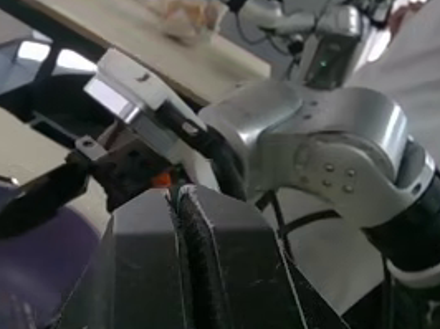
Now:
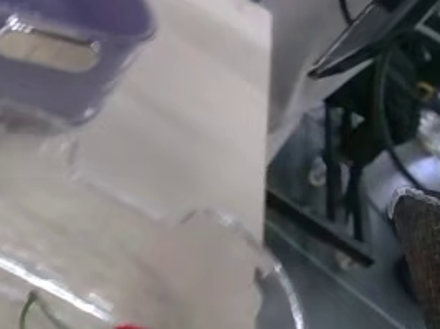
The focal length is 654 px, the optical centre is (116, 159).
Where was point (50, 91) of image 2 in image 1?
out of view
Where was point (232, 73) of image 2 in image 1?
out of view
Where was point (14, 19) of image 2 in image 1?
out of view
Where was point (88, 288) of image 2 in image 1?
out of view
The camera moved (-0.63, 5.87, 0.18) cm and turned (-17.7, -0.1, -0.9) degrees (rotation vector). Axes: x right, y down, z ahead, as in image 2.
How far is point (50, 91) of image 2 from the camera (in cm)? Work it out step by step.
Match in image 1: out of view, so can't triangulate
Estimated depth ≈ 34.2 cm
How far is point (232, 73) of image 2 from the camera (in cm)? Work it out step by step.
Match in image 1: out of view, so can't triangulate
Estimated depth ≈ 54.9 cm
